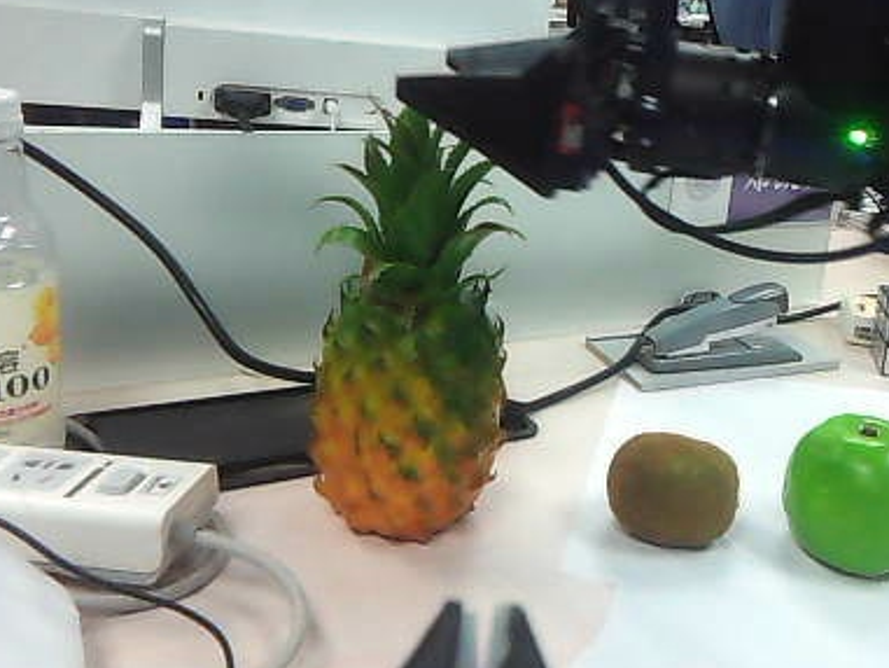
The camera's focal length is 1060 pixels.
Lateral shift needed to align the end effector with the power strip near x=117, y=515?
=> In the left-right direction, the power strip near x=117, y=515 is displaced from the claw by 197 mm to the left.
sideways offset the pineapple vs gripper
=> The sideways correction needed to align the end effector with the pineapple is 81 mm to the left.
How far does the arm still need to advance before the fingertips are even with the pineapple?
=> Projected onto the approach axis, the distance from the fingertips to the pineapple comes to 337 mm.
How far forward is the power strip near x=117, y=515, measured from the fingertips along where the gripper points?
=> Ignoring sideways offset, the power strip near x=117, y=515 is ahead of the fingertips along the gripper's pointing direction by 271 mm.
